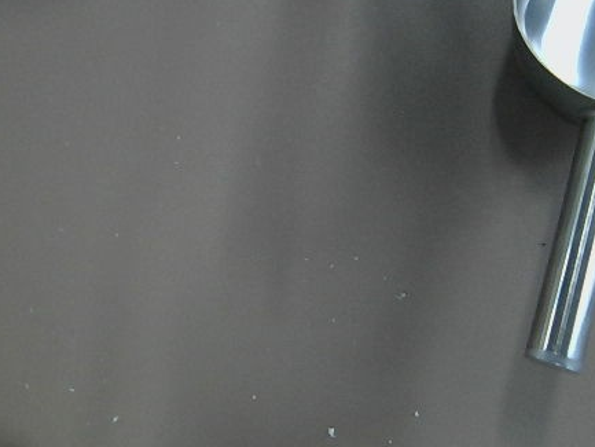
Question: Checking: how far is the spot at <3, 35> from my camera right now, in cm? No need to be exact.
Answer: 32 centimetres

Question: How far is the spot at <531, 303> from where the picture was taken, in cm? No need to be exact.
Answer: 27 centimetres

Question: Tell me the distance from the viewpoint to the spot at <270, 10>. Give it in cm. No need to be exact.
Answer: 30 centimetres

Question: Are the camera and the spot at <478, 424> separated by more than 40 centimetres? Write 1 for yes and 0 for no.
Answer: 0

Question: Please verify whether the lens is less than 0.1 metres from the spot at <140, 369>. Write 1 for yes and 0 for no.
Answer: 0

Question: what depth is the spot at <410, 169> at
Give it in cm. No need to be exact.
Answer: 29 centimetres

